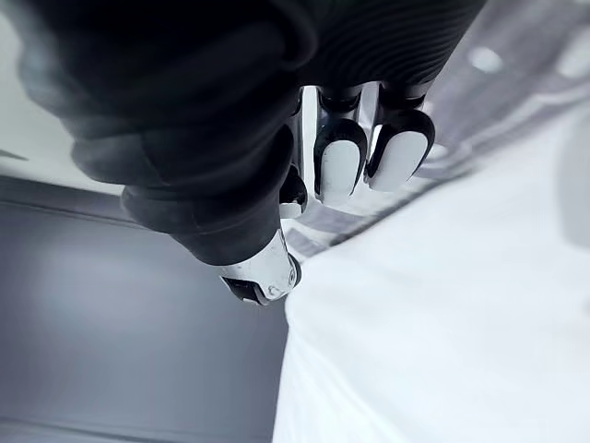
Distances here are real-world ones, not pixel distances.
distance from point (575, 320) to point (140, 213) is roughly 0.213 m
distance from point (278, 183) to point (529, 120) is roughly 0.161 m
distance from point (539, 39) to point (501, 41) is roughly 0.016 m
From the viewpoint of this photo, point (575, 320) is 0.144 m away.
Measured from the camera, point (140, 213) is 0.079 m away.
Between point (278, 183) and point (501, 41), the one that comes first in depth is point (278, 183).
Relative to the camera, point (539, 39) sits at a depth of 0.126 m.
